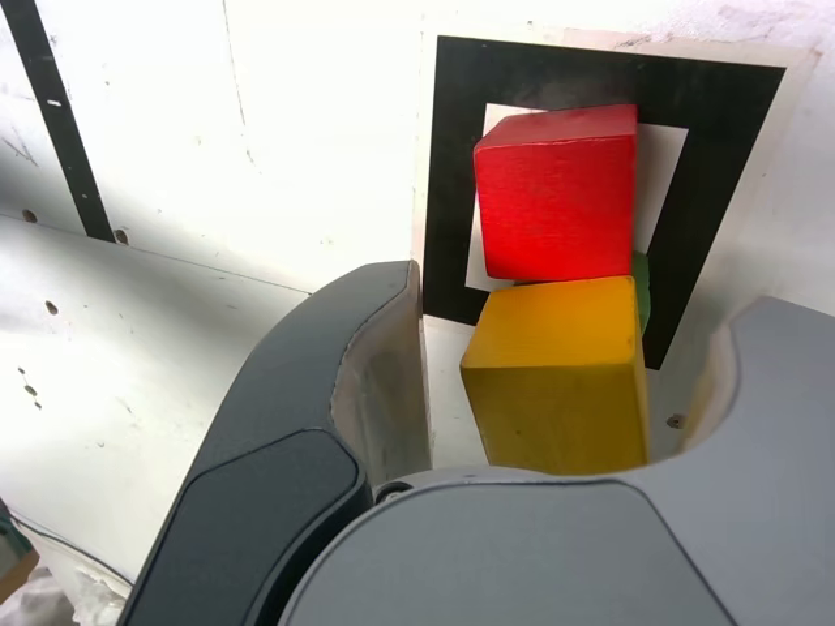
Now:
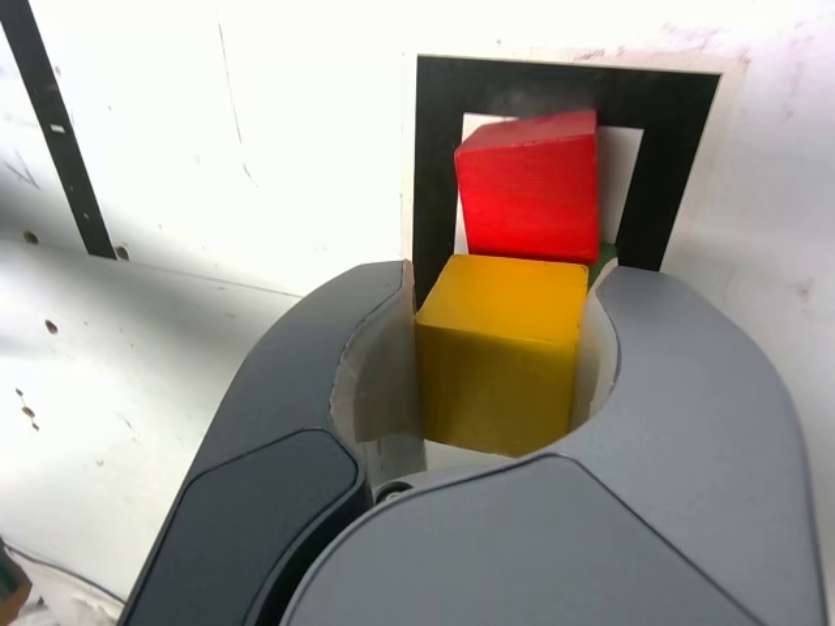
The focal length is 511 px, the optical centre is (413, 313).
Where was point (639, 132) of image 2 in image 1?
[684, 131]
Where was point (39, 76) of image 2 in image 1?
[34, 45]
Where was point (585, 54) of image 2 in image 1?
[628, 39]
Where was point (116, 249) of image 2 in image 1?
[116, 233]
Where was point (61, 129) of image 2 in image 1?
[58, 104]
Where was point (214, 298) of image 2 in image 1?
[215, 287]
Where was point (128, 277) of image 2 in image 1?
[128, 261]
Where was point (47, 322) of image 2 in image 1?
[47, 303]
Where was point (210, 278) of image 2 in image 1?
[211, 267]
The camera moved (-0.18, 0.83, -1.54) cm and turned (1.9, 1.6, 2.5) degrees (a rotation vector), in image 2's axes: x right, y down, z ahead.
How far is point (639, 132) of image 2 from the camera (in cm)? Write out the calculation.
Match in image 1: (684, 131)
Lens distortion: small
With the camera's turn undone = (684, 131) rotated by (-1.9, -1.6, -2.5) degrees = (655, 141)
Parallax in x = 655 − 639 = 16 px
Pixels from centre = 655 − 413 = 242 px
Depth = (focal length × move right − pixels from centre × move ahead) ÷ parallax = (511 × (-0.18) − 242 × (-1.54)) ÷ 16 = (-91.98 − (-372.68)) ÷ 16 = 280.7 ÷ 16 = 17.5 cm
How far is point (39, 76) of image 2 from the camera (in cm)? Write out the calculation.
Match in image 1: (34, 45)
Lens distortion: small
With the camera's turn undone = (34, 45) rotated by (-1.9, -1.6, -2.5) degrees = (7, 78)
Parallax in x = 7 − 39 = -32 px
Pixels from centre = 7 − 413 = -406 px
Depth = (focal length × move right − pixels from centre × move ahead) ÷ parallax = (511 × (-0.18) − (-406) × (-1.54)) ÷ (-32) = (-91.98 − 625.24) ÷ (-32) = -717.22 ÷ (-32) = 22.4 cm
